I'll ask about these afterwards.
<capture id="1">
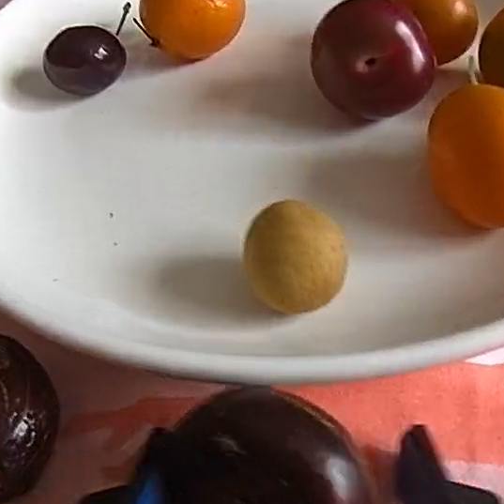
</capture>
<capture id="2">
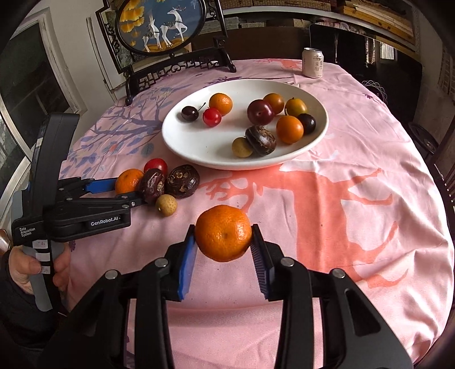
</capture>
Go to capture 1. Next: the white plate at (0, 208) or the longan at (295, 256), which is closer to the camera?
The longan, it seems.
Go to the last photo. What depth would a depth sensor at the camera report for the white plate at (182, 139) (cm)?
I'd estimate 25.0 cm.
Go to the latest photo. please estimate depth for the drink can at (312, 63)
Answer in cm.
35.2 cm from the camera.
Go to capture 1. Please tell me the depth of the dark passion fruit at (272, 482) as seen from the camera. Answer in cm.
Estimated at 9.2 cm.
